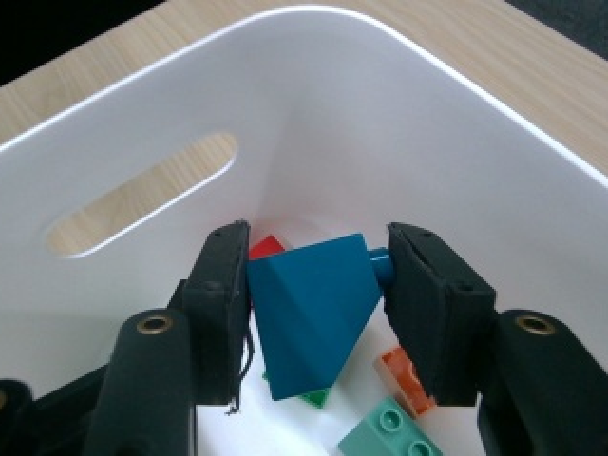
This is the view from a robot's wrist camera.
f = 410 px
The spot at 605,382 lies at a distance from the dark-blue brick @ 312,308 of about 5 centimetres.
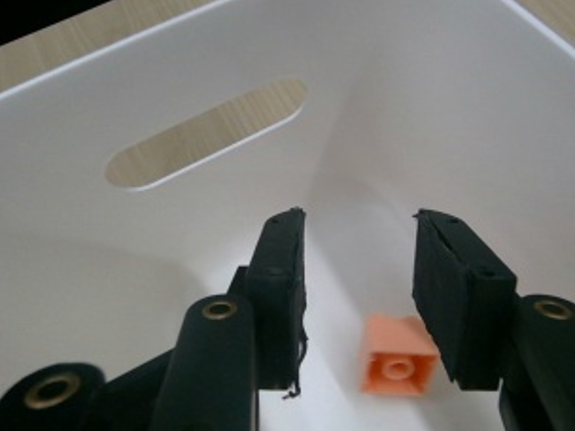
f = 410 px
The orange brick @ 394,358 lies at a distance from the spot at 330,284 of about 7 centimetres.
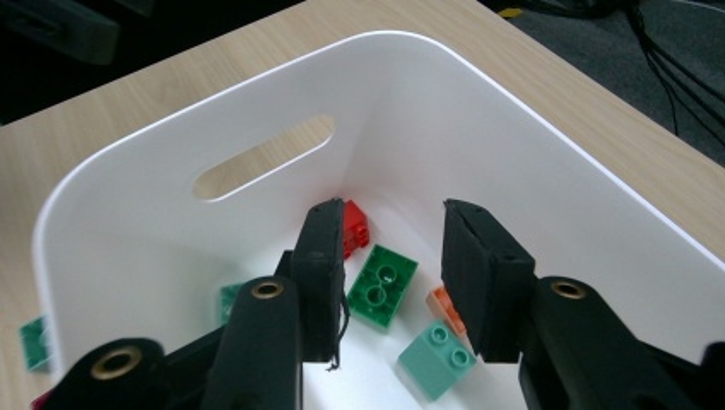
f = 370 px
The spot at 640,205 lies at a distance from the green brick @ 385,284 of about 14 centimetres.
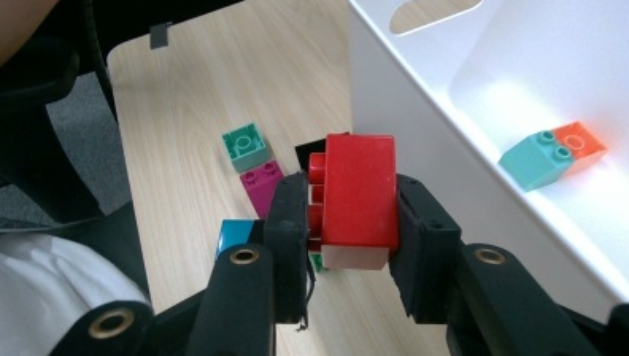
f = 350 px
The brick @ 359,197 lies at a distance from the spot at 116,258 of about 33 centimetres.
